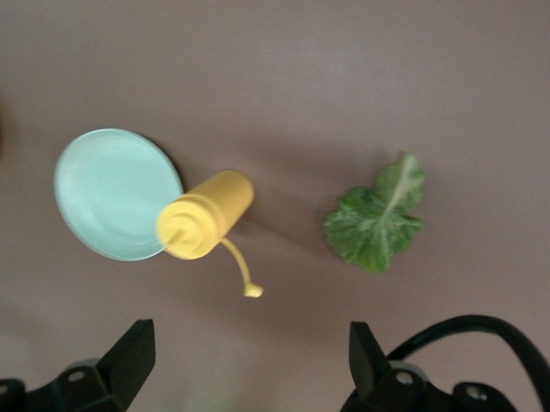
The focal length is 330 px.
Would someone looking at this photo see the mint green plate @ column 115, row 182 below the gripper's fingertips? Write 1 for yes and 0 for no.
0

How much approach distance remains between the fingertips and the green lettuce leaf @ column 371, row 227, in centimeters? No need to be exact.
approx. 29 centimeters

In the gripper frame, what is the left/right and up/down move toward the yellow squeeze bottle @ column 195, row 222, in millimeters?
left: 65 millimeters, up: 27 millimeters

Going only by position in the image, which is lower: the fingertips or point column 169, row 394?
point column 169, row 394

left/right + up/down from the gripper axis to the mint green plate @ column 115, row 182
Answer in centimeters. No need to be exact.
left: 23 centimeters, up: 6 centimeters

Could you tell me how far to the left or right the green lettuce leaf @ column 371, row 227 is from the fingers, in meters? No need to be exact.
right: 0.14 meters

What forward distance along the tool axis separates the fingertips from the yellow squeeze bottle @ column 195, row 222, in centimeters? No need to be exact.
approx. 16 centimeters

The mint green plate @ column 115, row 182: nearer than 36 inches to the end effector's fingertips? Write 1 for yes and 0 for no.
1

